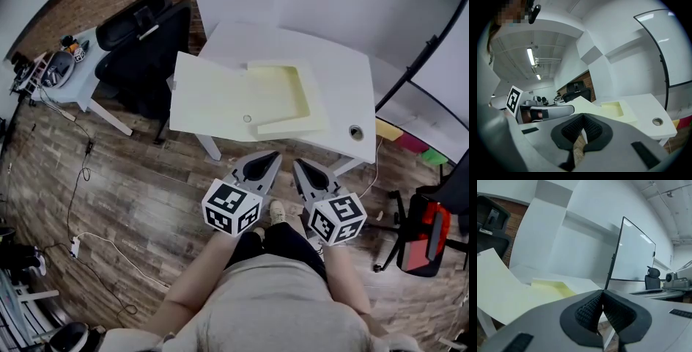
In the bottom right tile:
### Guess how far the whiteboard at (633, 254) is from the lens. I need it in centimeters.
96.4

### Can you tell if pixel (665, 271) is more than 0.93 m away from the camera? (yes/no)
yes

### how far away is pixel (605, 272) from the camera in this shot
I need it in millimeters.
1218

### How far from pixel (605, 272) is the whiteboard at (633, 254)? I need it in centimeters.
53.9

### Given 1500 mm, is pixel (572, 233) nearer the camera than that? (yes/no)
yes

